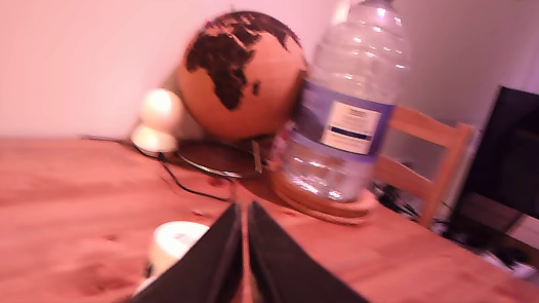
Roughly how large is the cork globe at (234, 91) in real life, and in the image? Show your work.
Real size ≈ 23.3 cm
Edge pixels: (217, 137), (263, 14)
Size in the image = √((263 − 217)² + (137 − 14)²) = 131 px
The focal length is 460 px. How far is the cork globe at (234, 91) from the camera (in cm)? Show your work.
Depth = focal length × real size / size in the image = 460 × 23.3 / 131 = 81.8 cm
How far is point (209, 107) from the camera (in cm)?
80.7
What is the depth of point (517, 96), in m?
1.817
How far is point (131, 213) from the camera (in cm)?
61.9
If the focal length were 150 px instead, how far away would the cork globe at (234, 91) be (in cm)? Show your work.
Depth = focal length × real size / size in the image = 150 × 23.3 / 131 = 26.7 cm
